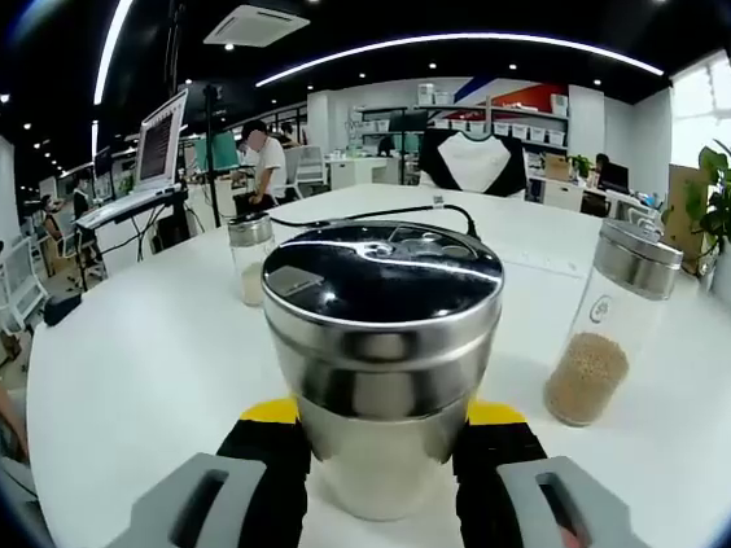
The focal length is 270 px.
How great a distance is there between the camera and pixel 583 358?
4.36 inches

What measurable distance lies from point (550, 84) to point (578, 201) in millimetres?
3213

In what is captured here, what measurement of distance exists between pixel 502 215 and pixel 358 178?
9.367 ft

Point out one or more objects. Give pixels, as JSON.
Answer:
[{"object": "grain-filled glass bottle", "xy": [602, 342]}, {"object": "white-powder glass bottle", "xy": [250, 259]}]

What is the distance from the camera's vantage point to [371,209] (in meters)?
0.652

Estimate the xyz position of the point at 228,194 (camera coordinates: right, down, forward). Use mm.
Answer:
(-1094, -626, 1919)

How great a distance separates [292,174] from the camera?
233.8 cm

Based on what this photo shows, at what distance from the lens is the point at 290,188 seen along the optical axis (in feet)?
7.702

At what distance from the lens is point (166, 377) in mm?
169

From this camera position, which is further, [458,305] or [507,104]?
[507,104]

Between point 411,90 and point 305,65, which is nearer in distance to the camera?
point 305,65

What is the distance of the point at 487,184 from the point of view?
39.62 inches

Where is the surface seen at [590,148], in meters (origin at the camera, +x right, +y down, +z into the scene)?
(3.636, -2.099, 2.972)

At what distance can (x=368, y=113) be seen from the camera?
5.198 meters

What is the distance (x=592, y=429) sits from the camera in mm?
108

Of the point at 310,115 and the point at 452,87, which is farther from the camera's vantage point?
the point at 310,115

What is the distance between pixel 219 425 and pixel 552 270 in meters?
0.414

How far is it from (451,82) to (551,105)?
195.7 centimetres
